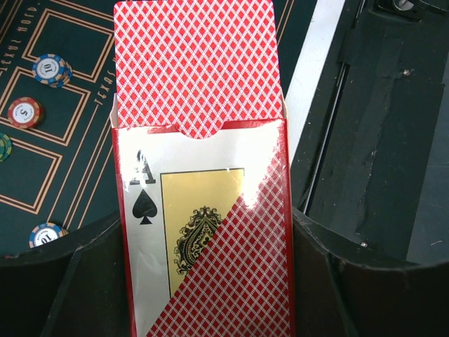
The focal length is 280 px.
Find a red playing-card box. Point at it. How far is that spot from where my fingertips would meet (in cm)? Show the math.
Where the fingertips would meet: at (213, 203), depth ≈ 14.9 cm
Red playing-card box: at (198, 121), depth ≈ 10.1 cm
Forward = object depth − fingertip depth = 10.1 − 14.9 = -4.8 cm
Right of the fingertips ≈ -0.4 cm
Down from the fingertips ≈ -3.6 cm
Total distance = √(forward² + right² + down²) = √((-4.8)² + (-0.4)² + (-3.6)²) = 6.0 cm
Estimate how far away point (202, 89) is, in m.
0.10
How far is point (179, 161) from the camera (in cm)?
10.0
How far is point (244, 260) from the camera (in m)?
0.10
